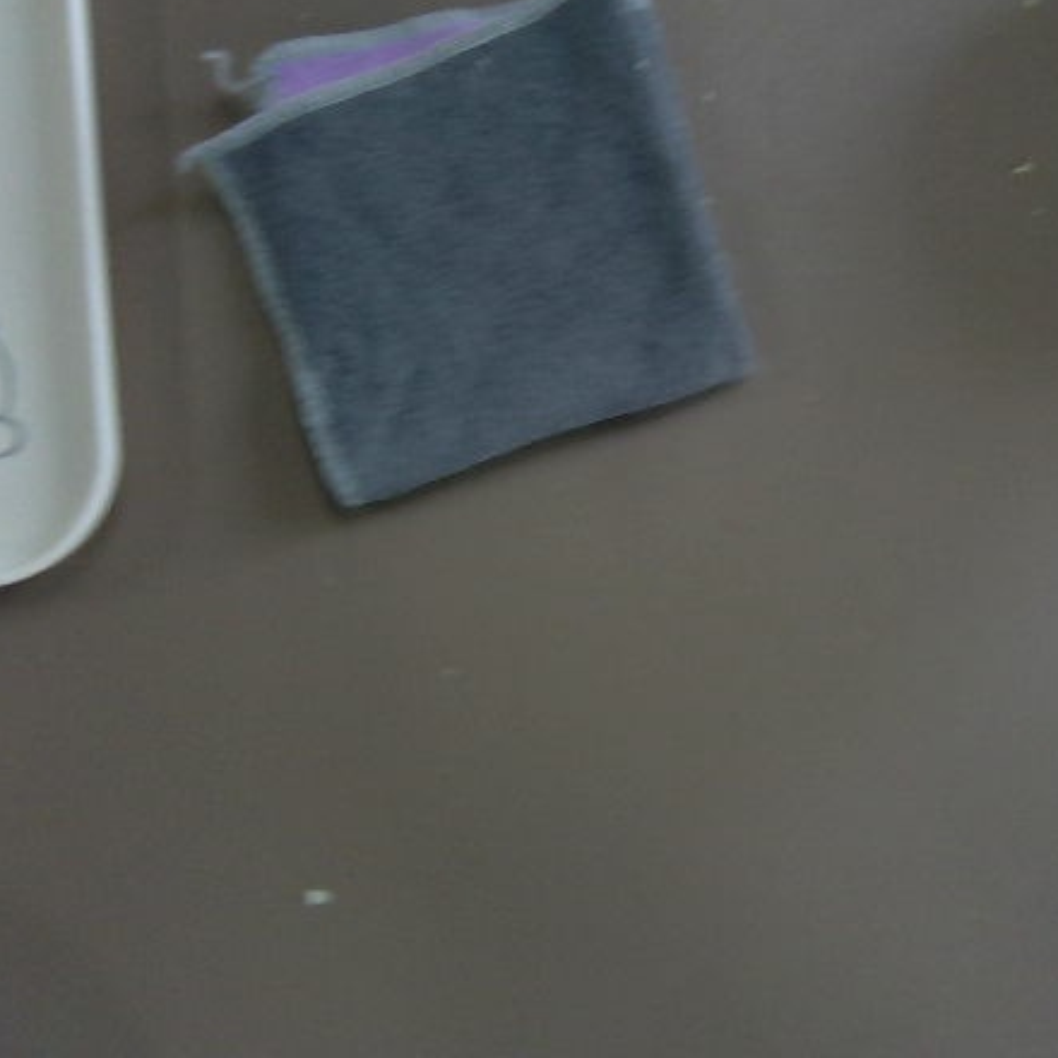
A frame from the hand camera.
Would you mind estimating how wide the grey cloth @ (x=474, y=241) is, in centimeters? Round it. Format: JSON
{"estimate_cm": 13}
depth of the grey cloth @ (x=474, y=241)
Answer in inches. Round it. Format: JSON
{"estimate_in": 12}
